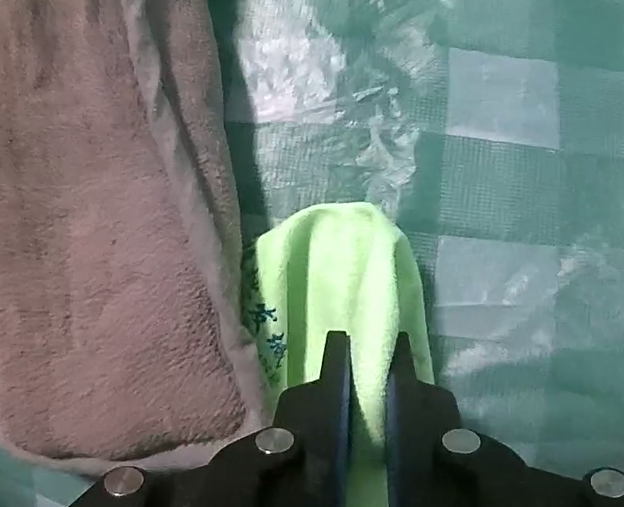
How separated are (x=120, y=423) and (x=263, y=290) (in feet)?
0.171

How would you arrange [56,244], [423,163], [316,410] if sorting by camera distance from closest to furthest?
1. [316,410]
2. [56,244]
3. [423,163]

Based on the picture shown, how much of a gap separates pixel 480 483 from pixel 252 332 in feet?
0.237

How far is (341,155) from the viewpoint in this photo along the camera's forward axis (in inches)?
5.50

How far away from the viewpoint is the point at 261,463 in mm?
76

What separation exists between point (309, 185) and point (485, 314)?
2.47 inches

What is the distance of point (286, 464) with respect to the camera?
0.077m

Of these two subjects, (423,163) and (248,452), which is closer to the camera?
(248,452)

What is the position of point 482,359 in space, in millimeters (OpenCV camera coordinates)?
(47, 30, 128)

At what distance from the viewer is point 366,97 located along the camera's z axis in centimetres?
14.0

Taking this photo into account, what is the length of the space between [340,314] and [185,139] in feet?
0.195

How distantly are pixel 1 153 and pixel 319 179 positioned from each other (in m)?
0.091

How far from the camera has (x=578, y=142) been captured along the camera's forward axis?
0.127 meters

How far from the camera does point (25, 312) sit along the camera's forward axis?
0.355 feet

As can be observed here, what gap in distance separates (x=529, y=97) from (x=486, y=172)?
0.093 ft

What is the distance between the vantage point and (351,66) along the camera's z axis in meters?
0.141

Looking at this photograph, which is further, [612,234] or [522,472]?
[612,234]

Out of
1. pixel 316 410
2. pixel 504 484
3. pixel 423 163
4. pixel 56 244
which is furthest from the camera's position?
pixel 423 163

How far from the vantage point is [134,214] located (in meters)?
0.118

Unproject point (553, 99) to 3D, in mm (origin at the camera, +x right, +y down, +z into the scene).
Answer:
(73, -47, 129)

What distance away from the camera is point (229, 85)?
14.8 cm

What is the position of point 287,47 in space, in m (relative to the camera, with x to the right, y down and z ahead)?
(-0.009, -0.066, 0.146)

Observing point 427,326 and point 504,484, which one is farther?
point 427,326
